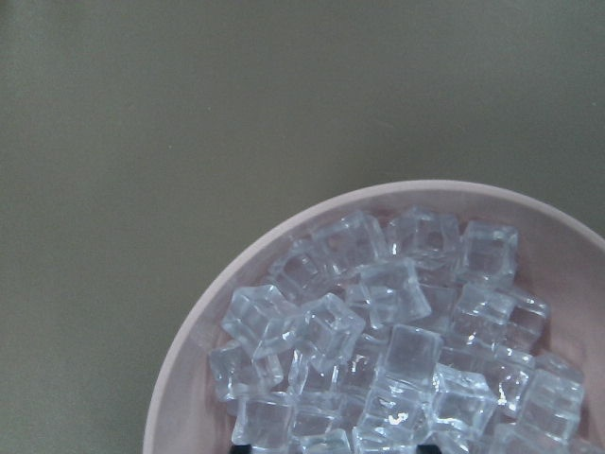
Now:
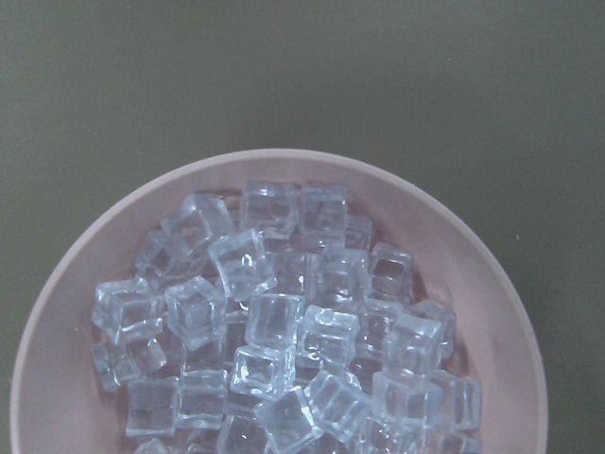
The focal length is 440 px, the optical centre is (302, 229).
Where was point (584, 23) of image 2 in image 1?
out of view
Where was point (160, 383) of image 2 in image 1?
[275, 399]
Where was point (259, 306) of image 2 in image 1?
[395, 337]
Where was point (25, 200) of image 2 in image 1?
[129, 176]
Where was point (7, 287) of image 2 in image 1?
[95, 263]
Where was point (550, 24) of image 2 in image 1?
out of view
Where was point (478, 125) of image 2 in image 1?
out of view
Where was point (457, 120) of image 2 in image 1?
[585, 170]
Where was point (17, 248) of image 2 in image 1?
[113, 224]
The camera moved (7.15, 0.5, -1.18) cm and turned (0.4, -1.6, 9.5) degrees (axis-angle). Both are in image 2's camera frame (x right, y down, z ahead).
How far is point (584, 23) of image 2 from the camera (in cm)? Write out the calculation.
Match in image 1: out of view, so can't triangulate
Depth ~ 26.6 cm
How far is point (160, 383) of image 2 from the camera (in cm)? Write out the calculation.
Match in image 1: (275, 399)
Lens distortion: small
Corrected for the turn = (275, 399) rotated by (-0.4, 1.6, -9.5) degrees = (316, 404)
Parallax in x = 316 - 160 = 156 px
Pixels from centre = 316 - 302 = 14 px
Depth = (focal length * move right - pixels from centre * move ahead) / parallax = (440 * 7.15 - 14 * (-1.18)) / 156 = (3146 - (-16.52)) / 156 = 3162.52 / 156 = 20.3 cm
